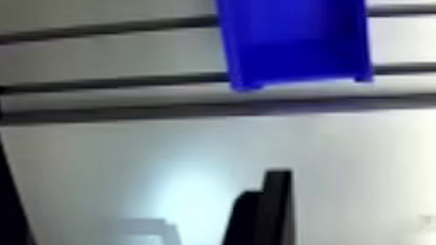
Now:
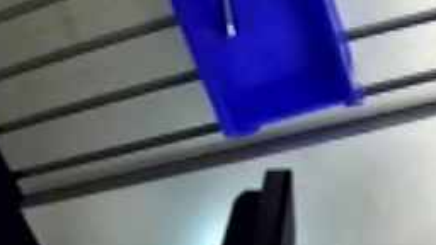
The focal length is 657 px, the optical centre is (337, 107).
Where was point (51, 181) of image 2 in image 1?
[35, 103]
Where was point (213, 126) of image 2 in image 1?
[218, 76]
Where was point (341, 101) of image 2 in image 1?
[352, 76]
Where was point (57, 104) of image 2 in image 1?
[57, 26]
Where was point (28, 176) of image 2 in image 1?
[11, 93]
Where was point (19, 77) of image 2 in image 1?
out of view
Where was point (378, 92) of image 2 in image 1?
[389, 74]
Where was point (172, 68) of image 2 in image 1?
[185, 11]
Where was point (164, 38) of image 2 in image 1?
out of view
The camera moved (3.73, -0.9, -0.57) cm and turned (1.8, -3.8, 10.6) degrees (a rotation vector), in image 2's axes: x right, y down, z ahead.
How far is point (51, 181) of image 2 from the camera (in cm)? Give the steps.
In image 1: (35, 103)
Lens distortion: too large to triangulate
Estimated depth ≈ 58.4 cm
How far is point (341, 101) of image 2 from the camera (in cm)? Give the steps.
In image 1: (352, 76)
Lens distortion: small
Without the rotation = (352, 76) rotated by (-1.8, 3.8, -10.6) degrees = (391, 90)
Shift in x = 391 - 341 = 50 px
Pixels from centre = 391 - 337 = 54 px
Depth = (focal length * move right - pixels from centre * move ahead) / shift = (657 * 3.73 - 54 * (-0.57)) / 50 = (2450.61 - (-30.78)) / 50 = 2481.39 / 50 = 49.6 cm
